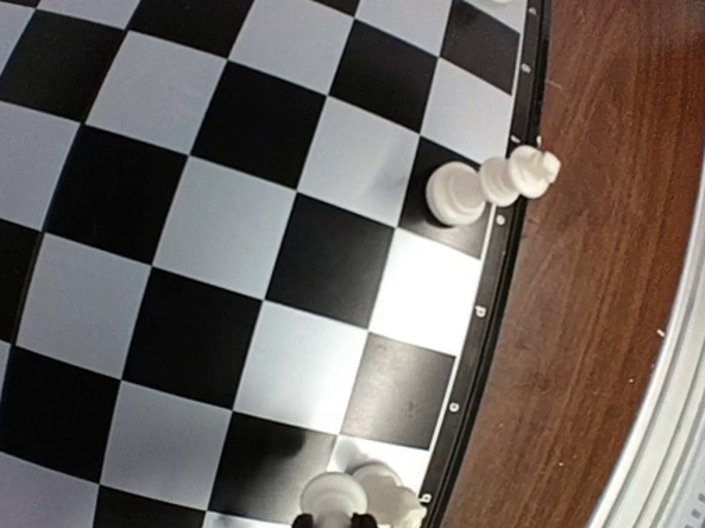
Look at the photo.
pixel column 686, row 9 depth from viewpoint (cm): 25.0
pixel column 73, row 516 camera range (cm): 10.3
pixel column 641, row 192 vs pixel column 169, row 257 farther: pixel column 641, row 192
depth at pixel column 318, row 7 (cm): 13.6
